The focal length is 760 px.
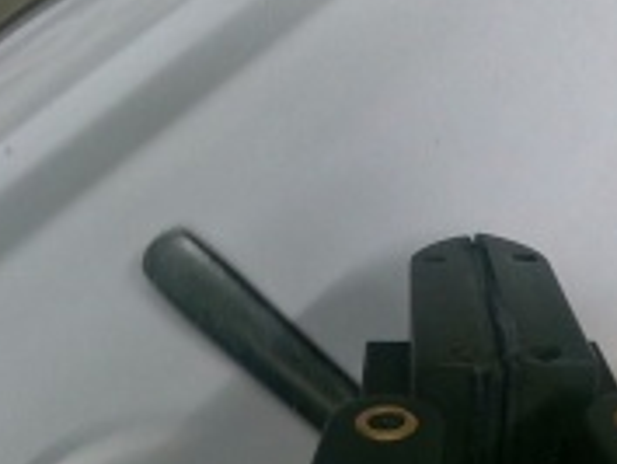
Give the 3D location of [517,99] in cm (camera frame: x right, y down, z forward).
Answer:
(3.6, -2.3, 12.7)

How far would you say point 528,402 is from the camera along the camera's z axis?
73mm

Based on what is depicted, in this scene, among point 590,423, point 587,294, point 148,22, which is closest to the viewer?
point 590,423

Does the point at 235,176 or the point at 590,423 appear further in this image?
the point at 235,176

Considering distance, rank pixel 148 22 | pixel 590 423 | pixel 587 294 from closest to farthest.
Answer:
pixel 590 423, pixel 587 294, pixel 148 22

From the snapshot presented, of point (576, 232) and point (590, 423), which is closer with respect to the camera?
point (590, 423)

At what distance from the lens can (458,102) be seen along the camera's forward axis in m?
0.127

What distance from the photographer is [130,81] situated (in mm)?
133

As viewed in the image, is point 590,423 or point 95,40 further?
point 95,40

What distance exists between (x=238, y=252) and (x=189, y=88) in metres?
0.030

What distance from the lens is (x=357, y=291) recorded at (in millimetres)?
119

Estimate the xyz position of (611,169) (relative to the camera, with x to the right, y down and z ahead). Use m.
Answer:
(0.051, -0.011, 0.122)

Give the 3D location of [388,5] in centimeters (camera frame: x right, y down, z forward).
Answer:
(1.4, -4.0, 13.4)

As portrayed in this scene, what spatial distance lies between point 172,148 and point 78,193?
17mm

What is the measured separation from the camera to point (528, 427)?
0.238 ft

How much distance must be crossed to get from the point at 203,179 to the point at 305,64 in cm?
2.6

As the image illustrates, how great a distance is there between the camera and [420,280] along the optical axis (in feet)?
0.297

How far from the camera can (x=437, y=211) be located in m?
0.122

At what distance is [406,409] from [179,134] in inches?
2.90

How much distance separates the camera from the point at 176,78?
0.133 m

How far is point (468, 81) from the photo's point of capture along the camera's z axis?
12.8 cm

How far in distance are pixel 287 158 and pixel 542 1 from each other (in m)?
0.054

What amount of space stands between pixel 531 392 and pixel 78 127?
3.54 inches
